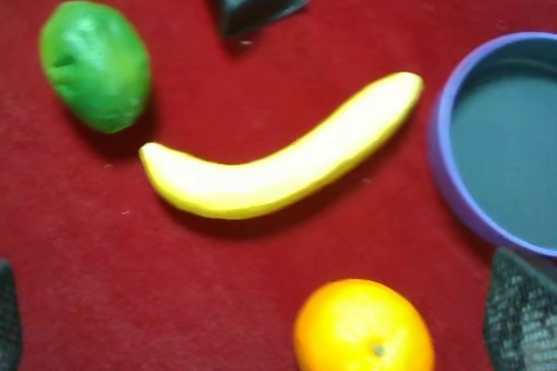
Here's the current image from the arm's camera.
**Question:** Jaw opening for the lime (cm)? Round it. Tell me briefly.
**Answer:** I'd estimate 8 centimetres.

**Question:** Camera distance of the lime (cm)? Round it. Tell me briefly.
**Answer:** 36 centimetres.

